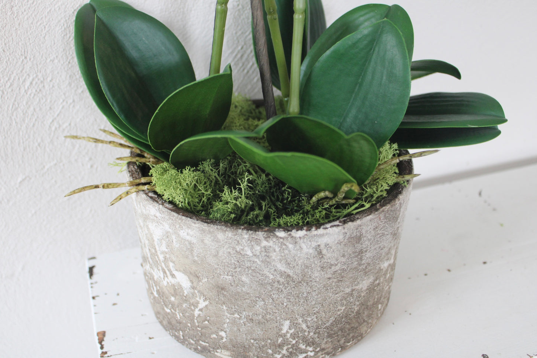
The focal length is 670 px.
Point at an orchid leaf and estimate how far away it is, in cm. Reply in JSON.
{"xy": [137, 63], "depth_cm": 48.5}
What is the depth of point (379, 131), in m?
0.448
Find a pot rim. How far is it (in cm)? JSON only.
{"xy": [367, 212], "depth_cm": 44.7}
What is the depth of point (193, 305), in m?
0.484
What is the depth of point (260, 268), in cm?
44.3
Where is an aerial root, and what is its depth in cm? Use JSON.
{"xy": [113, 143], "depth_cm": 50.8}
